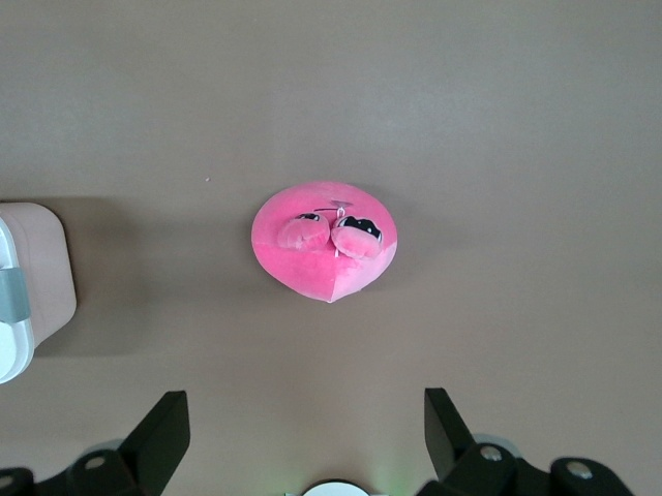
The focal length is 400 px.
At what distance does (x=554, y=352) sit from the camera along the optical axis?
2.094ft

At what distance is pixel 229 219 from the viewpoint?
599 millimetres

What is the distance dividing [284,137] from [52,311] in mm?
406

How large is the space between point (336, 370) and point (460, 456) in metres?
0.558

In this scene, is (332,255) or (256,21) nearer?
(332,255)

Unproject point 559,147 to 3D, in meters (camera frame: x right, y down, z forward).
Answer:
(0.322, -0.146, 0.566)

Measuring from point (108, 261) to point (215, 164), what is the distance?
0.757 ft

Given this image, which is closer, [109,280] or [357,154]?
[357,154]

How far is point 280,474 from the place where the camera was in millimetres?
701

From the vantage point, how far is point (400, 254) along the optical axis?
1.989ft

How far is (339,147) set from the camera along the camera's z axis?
57.2 cm

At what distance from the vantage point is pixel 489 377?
650 mm

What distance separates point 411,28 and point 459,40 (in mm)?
68

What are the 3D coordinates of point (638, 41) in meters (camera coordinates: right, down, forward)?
(0.411, -0.280, 0.534)

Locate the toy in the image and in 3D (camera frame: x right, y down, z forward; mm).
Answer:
(322,249), at (-12, 0, 433)

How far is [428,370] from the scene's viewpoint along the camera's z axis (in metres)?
0.649

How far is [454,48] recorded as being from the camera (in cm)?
54.0

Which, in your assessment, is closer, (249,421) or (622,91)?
(622,91)
